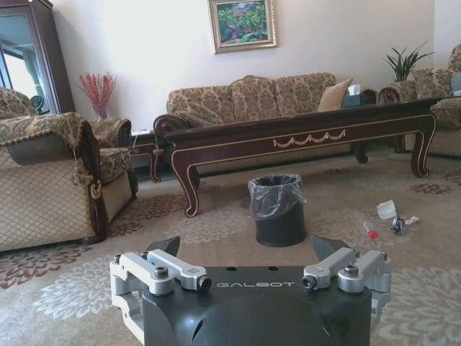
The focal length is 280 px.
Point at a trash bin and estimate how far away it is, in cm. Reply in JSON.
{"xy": [277, 203], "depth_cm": 113.2}
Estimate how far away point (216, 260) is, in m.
1.130
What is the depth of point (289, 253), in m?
1.111
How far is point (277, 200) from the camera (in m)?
1.131
